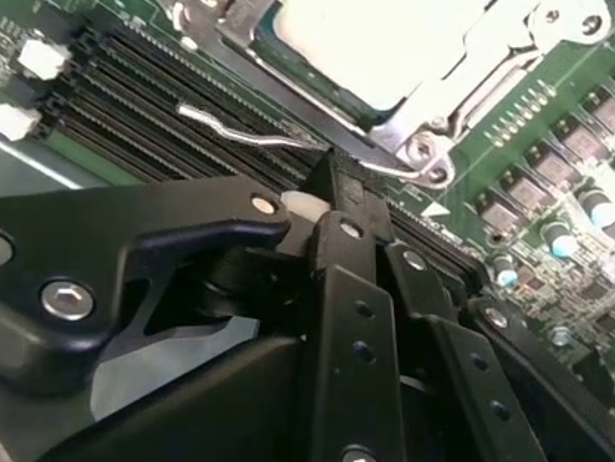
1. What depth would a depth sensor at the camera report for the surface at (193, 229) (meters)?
Roughly 0.098 m.
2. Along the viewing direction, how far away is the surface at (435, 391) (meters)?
Roughly 0.091 m.
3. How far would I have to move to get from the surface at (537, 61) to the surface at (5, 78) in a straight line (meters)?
Roughly 0.146 m.
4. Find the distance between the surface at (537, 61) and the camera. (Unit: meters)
Roughly 0.152 m.
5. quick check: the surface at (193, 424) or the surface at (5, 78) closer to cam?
The surface at (193, 424).
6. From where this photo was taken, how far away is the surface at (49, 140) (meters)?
Roughly 0.171 m.
